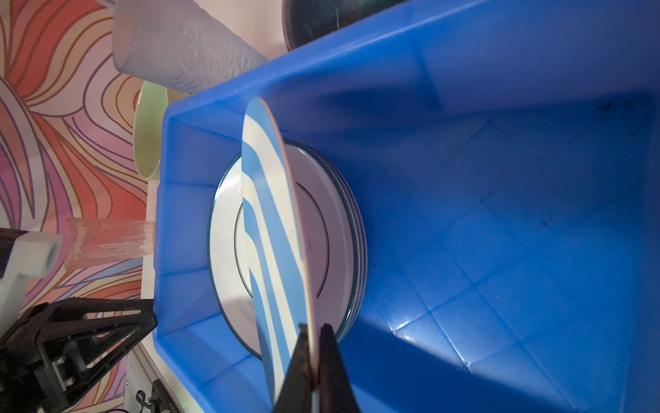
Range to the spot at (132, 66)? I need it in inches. approx. 7.6 in
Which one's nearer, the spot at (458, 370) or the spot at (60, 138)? the spot at (458, 370)
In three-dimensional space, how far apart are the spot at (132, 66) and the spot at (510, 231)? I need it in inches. approx. 12.0 in
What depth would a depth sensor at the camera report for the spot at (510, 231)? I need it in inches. approx. 5.6 in
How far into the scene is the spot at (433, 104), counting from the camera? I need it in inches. approx. 5.7 in
